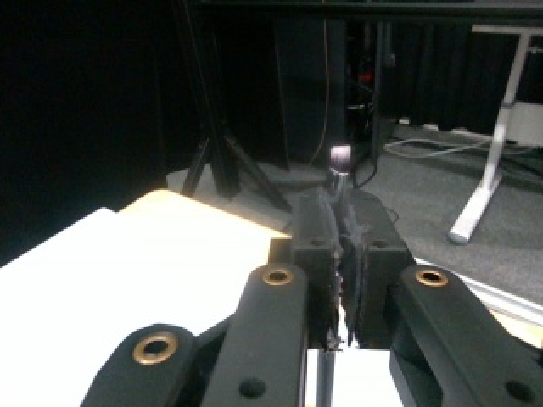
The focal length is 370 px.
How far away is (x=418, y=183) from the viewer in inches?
61.60

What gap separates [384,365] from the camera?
1.013 feet

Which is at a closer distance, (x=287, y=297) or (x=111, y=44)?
(x=287, y=297)

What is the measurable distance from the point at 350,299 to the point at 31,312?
431mm

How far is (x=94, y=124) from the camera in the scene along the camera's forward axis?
3.646ft

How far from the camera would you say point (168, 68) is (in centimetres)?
131.0

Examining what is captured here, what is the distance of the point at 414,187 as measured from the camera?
5.091ft

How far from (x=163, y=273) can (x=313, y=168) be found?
1293 millimetres

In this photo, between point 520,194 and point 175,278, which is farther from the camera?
point 520,194

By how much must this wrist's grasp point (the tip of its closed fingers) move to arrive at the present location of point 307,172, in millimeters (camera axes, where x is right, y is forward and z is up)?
(153, 1568, 152)

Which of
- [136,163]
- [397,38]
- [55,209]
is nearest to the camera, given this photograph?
[55,209]

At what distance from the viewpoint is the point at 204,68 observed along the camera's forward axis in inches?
50.68

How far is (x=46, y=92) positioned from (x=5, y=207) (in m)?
0.307

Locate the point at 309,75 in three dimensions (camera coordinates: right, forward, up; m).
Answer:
(0.148, 1.401, 0.490)

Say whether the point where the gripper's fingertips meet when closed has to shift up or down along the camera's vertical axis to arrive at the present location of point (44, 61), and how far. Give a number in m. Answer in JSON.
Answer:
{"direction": "up", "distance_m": 0.361}

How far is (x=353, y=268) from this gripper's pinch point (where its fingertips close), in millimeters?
30

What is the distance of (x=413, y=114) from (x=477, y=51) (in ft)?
1.459

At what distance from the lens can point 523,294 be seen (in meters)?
1.049

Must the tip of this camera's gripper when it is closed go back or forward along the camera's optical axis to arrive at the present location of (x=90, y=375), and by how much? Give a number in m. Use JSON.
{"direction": "forward", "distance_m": 0.224}

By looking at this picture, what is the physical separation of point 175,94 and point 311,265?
1.408 meters

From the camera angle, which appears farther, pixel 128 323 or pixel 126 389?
pixel 128 323

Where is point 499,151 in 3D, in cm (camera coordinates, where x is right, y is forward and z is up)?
(87.2, 134.6, 19.8)

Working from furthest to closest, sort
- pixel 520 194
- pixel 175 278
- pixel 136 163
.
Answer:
1. pixel 520 194
2. pixel 136 163
3. pixel 175 278

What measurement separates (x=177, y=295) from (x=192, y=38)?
1.041 meters

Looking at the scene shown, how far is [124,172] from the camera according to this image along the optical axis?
1.250 m

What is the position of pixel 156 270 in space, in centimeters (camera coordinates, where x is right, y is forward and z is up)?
(-13.2, 43.5, -7.8)

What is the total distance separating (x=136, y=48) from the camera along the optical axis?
1.165 meters
